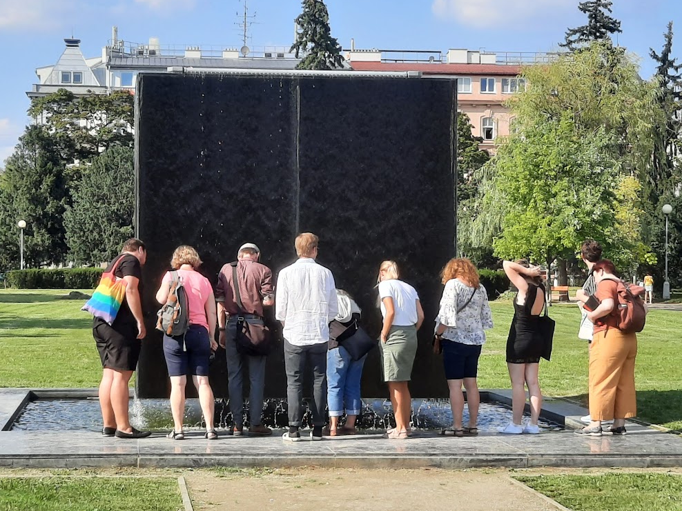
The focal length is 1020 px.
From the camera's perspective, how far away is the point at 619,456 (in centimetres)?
830

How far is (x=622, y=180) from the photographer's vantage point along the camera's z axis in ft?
162

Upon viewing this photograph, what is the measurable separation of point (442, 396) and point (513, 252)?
120 feet

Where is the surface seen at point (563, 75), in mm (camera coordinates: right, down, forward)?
(11030, -8928, 50969)

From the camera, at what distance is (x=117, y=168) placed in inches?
2616

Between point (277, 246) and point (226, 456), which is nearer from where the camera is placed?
point (226, 456)

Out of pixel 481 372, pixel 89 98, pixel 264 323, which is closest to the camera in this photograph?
pixel 264 323

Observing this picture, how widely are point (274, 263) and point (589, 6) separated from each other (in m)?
56.4

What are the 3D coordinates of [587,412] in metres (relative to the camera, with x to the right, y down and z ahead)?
(2.64, 1.69, 11.00)

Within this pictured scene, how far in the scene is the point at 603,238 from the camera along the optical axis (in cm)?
4605

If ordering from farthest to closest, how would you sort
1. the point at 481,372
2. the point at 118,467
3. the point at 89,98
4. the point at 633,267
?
the point at 89,98 → the point at 633,267 → the point at 481,372 → the point at 118,467

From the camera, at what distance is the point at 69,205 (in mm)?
74655

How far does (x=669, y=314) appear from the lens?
37.9 meters

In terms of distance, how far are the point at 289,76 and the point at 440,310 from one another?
2.99 metres

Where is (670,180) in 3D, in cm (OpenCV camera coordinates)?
(1853, -423, 5783)

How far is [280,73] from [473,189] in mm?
55815

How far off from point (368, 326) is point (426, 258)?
3.02 ft

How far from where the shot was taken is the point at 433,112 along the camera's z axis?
34.5 feet

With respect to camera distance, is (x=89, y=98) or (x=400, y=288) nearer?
(x=400, y=288)

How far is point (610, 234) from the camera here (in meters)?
46.7

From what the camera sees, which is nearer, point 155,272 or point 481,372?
point 155,272

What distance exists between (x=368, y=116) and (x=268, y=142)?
105 cm

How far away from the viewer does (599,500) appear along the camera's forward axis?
22.8ft
